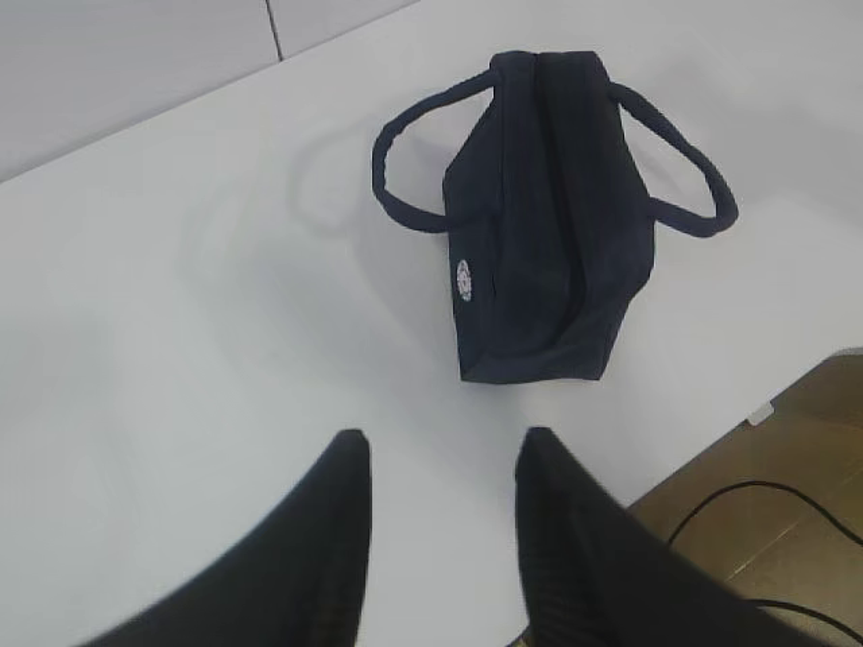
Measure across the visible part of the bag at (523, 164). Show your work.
True span ≈ 20.0 cm
Edge pixels: (471, 78), (619, 322)
Span in the image = √((619 - 471)² + (322 - 78)²) = 285 px
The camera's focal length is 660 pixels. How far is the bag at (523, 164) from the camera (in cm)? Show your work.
Depth = focal length · true span / span in the image = 660 · 20.0 / 285 = 46.3 cm
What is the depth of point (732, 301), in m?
0.591
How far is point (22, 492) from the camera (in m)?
0.508
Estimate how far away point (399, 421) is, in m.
0.538
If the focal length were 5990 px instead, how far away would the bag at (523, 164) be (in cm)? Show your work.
Depth = focal length · true span / span in the image = 5990 · 20.0 / 285 = 420.4 cm
